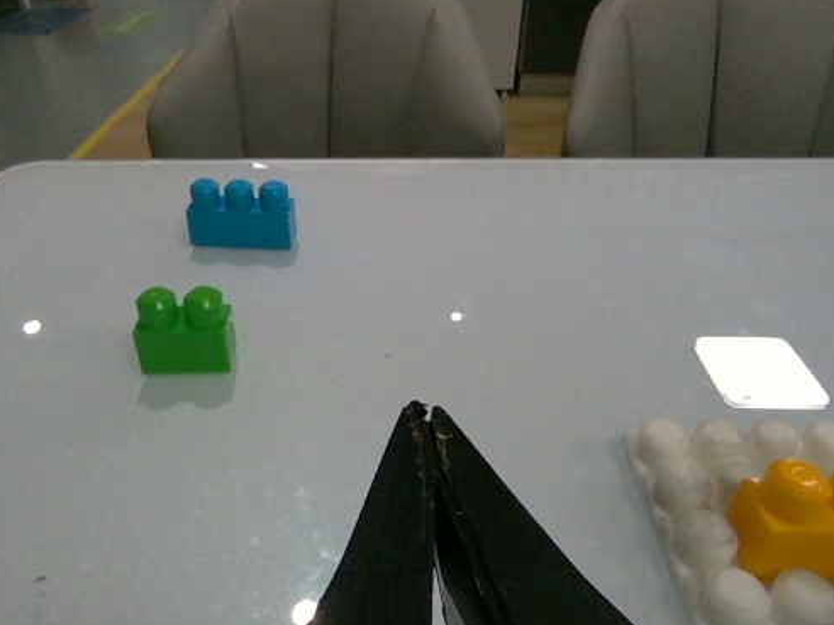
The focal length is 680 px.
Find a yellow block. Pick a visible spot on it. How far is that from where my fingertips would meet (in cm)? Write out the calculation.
Where the fingertips would meet: pixel (403, 405), depth: about 10.2 cm
Yellow block: pixel (797, 519), depth: about 30.5 cm
Forward = object depth - fingertip depth = 30.5 - 10.2 = 20.3 cm
Right of the fingertips: about 19.7 cm
Down from the fingertips: about 9.5 cm
Total distance = sqrt(forward^2 + right^2 + down^2) = sqrt(20.3^2 + 19.7^2 + 9.5^2) = 29.8 cm
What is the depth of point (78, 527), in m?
0.374
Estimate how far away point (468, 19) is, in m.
0.920
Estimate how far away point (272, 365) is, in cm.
48.8
